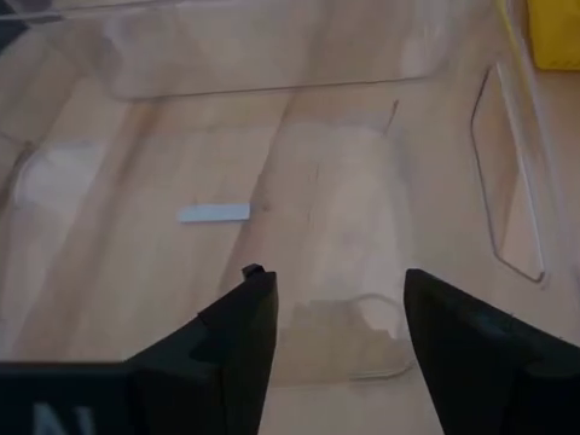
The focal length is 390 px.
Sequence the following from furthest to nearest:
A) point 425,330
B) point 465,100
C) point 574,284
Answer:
1. point 465,100
2. point 574,284
3. point 425,330

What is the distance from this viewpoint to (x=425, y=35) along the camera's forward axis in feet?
0.84

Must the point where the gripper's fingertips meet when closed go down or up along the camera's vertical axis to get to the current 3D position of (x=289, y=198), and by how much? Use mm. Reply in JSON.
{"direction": "up", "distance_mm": 31}

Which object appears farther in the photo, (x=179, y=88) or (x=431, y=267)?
(x=179, y=88)

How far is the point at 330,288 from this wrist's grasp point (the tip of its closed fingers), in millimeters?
109

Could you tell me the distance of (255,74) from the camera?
0.25 metres

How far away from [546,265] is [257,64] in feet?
0.70

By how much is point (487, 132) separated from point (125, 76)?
0.763 feet

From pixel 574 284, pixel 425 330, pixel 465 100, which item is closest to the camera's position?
pixel 425 330

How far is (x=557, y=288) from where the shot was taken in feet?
0.69

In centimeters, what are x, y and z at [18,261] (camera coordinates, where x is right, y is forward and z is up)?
(-15.4, 22.9, -2.5)

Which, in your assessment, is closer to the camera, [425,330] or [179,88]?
[425,330]

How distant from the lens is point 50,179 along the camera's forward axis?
24.2 centimetres

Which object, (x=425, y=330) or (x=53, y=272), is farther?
(x=53, y=272)

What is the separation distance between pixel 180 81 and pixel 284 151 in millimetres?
84

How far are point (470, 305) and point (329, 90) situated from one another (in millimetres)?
196

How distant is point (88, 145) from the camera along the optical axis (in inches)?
9.70

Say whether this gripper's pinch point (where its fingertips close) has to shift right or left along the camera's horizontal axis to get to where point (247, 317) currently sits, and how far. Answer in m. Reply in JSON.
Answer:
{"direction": "left", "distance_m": 0.024}

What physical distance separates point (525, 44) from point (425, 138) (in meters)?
0.10

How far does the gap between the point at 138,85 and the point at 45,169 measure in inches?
3.02

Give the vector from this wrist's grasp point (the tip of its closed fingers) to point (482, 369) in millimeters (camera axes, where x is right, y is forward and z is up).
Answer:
(18, -43, -7)

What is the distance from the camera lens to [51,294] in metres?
0.22

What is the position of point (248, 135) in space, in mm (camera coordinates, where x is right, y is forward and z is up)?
(-25, 243, 50)

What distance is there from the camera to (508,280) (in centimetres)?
21.2

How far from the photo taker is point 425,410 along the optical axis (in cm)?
19.7

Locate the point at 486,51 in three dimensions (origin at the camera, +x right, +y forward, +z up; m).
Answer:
(0.129, 0.249, 0.109)

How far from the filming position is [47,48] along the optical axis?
0.876 feet
